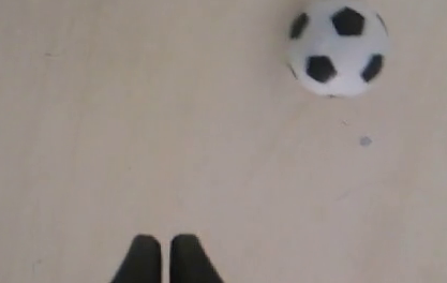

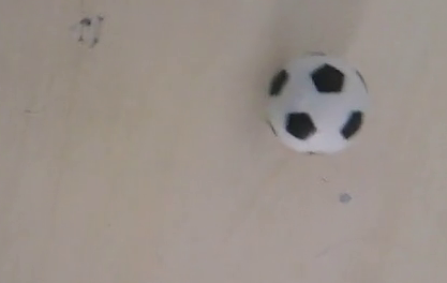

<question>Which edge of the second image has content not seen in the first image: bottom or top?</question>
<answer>Top</answer>
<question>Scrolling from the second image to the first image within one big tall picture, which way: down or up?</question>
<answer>Down</answer>
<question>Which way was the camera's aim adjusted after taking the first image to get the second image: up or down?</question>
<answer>Up</answer>
